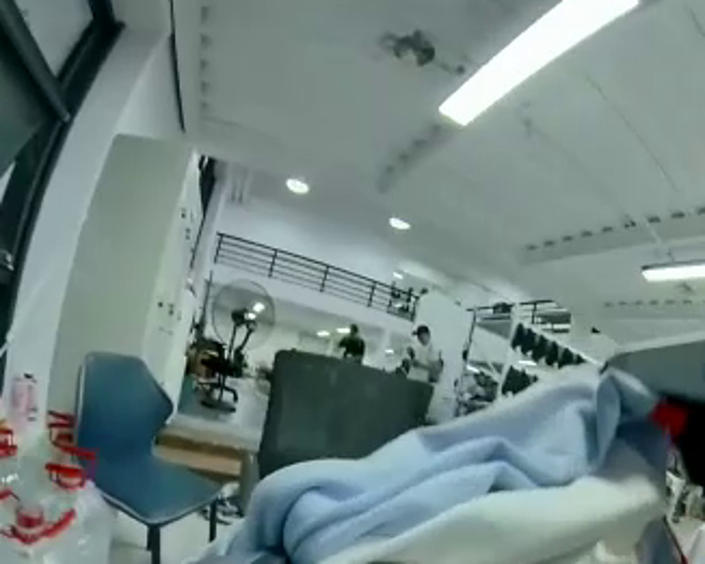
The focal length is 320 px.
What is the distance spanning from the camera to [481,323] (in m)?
3.421

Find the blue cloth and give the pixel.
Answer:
(459, 478)

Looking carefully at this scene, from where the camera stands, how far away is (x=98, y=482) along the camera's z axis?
63.8 centimetres

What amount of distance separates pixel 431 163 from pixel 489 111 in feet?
2.320

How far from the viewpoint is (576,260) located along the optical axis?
333.5cm

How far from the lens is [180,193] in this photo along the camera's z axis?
1433 millimetres

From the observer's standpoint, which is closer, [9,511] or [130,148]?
[9,511]

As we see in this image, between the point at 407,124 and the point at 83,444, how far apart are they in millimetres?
2765

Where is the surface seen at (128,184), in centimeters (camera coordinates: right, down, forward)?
(-100.1, -51.6, 135.0)

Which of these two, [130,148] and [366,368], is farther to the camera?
[130,148]

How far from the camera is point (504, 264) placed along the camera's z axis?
162.68 inches

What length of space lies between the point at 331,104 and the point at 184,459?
109.86 inches

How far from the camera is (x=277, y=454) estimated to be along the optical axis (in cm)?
76.3

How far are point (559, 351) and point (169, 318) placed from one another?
3.490 meters

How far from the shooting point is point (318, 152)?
3.049 m

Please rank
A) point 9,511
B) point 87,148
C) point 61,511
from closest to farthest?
point 9,511 < point 61,511 < point 87,148

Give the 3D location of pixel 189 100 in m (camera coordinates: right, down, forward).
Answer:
(-1.169, -1.477, 2.333)

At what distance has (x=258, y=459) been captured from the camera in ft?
2.409
